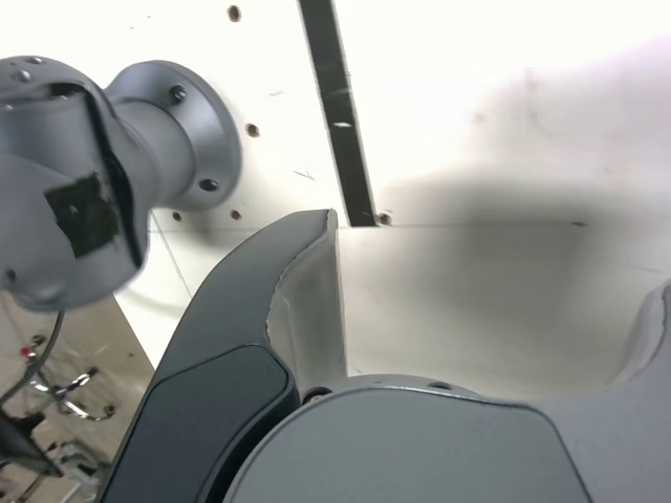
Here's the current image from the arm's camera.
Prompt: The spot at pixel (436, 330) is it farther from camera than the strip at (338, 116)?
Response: Yep

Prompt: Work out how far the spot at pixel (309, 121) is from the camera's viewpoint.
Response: 0.249 m

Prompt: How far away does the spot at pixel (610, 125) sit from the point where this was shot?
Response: 0.196 m

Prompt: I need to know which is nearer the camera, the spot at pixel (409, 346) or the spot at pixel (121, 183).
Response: The spot at pixel (121, 183)

